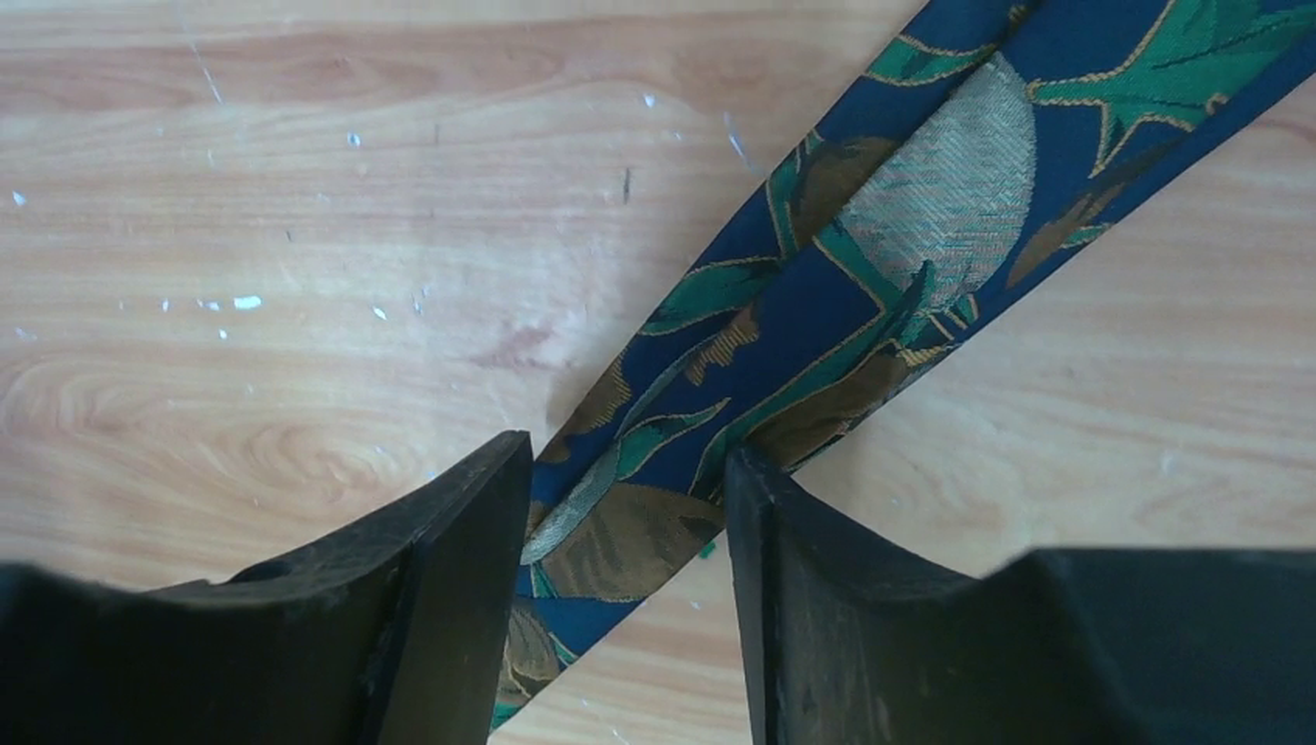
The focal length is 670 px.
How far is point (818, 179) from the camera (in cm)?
12.9
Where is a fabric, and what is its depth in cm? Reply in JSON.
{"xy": [1029, 109], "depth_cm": 11.4}
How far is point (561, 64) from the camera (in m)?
0.136
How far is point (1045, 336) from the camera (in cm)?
13.2
